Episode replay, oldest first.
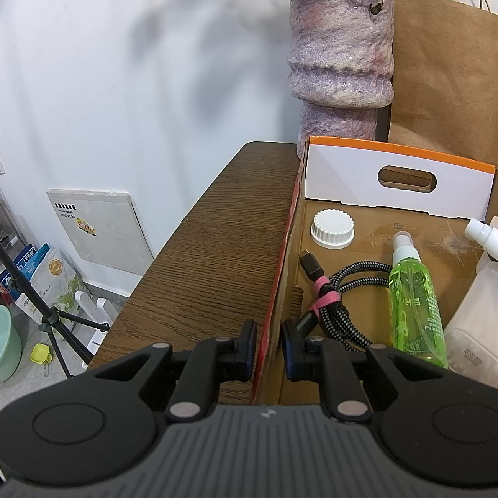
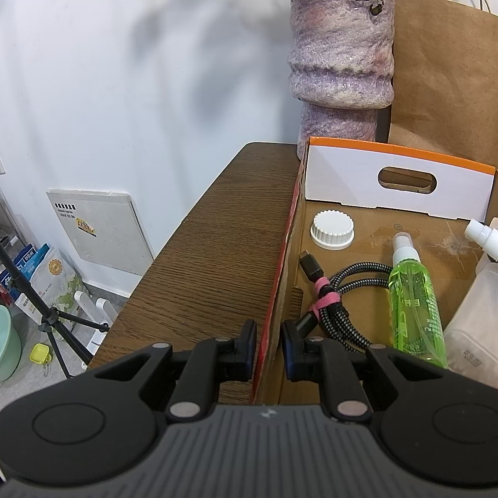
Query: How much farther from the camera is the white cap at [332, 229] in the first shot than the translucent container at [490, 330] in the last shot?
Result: 113 millimeters
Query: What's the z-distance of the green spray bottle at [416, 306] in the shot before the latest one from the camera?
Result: approx. 164 millimeters
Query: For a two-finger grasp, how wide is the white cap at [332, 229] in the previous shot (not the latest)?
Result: approx. 39 millimeters
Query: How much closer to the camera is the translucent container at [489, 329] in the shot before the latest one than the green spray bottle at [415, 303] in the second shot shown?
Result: 35 millimeters
